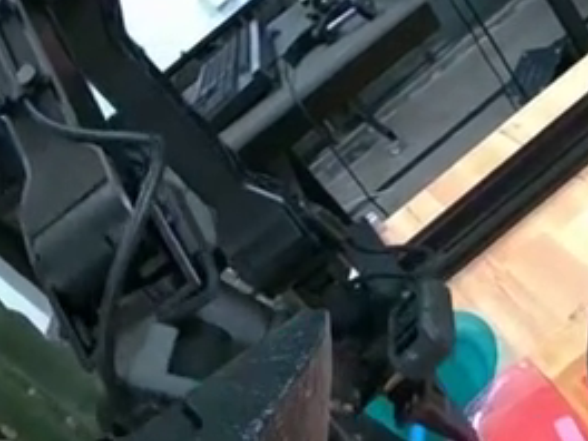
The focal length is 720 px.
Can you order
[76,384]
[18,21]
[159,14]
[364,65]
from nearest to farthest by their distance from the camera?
1. [18,21]
2. [76,384]
3. [364,65]
4. [159,14]

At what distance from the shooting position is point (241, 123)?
979 millimetres

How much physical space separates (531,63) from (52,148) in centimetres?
273.7

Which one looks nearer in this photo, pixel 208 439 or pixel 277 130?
pixel 208 439

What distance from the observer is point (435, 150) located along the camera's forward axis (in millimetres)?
2993

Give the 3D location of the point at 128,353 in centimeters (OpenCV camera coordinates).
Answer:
(-7.5, 6.1, 34.7)

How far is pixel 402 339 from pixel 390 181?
8.856 ft

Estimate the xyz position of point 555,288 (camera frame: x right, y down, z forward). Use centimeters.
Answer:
(20.5, 5.3, 54.4)

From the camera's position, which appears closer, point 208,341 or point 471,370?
point 208,341

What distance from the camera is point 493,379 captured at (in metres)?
0.515

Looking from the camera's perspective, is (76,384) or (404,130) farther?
(404,130)

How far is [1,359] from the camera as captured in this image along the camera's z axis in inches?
19.26

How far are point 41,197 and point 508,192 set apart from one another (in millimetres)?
428

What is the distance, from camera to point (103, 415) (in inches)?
13.79

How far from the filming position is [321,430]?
0.314 ft

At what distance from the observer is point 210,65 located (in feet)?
4.479

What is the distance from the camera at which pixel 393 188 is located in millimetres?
2988

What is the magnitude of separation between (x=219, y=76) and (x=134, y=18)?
2.131 metres

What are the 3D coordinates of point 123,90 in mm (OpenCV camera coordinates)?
(-114, -89, 514)

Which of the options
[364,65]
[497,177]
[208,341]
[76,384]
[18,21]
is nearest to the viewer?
[208,341]

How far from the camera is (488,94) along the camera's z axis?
304.5 centimetres

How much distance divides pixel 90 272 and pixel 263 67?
698mm

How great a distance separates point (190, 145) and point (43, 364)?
0.581 feet
